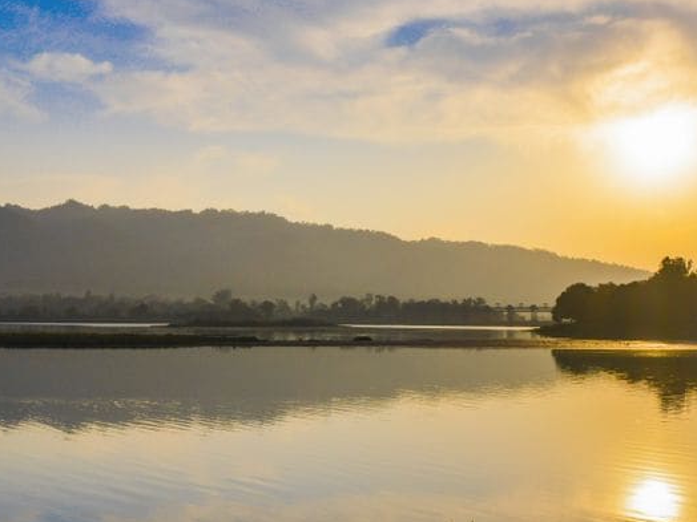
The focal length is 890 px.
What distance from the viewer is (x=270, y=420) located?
47.3 metres

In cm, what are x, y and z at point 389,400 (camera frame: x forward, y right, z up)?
(5935, 267, -941)

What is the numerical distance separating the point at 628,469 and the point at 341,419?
18.0 m

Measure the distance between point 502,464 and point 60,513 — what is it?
1766cm

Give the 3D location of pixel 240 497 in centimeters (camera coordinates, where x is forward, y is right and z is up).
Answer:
(2792, -348, -763)

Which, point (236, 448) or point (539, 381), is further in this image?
point (539, 381)

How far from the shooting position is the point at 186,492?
28.4m

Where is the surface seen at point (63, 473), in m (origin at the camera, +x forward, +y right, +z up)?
(30.93, -10.31, -7.71)

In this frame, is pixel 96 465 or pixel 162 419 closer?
pixel 96 465

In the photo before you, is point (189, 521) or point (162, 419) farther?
point (162, 419)

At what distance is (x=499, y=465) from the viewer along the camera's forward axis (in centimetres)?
3477

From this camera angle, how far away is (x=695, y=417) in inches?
2049

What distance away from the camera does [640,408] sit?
57668mm

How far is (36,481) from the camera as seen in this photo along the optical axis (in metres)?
29.5

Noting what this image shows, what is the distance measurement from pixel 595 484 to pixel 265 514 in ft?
40.8

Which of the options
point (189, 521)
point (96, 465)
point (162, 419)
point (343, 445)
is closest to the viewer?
point (189, 521)

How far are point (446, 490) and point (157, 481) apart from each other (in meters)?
9.85

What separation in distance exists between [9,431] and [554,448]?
82.9ft

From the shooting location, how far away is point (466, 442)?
1611 inches

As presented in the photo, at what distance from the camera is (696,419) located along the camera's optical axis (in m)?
51.3

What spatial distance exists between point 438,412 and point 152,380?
28.2 meters

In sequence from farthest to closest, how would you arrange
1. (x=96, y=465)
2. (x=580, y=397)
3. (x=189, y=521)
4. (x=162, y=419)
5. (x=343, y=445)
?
(x=580, y=397), (x=162, y=419), (x=343, y=445), (x=96, y=465), (x=189, y=521)

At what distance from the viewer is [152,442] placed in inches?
1512
